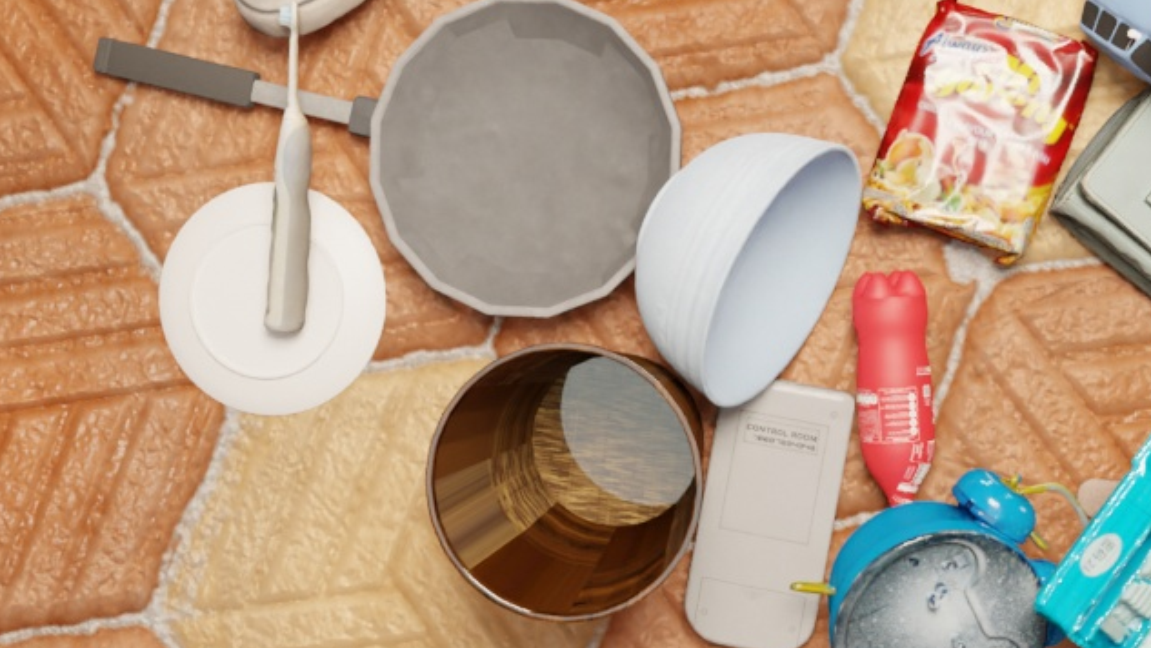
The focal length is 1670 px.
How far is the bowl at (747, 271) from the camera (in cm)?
88.0
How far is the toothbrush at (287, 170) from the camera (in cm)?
91.8
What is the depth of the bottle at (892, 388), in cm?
91.5
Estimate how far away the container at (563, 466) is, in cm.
86.7
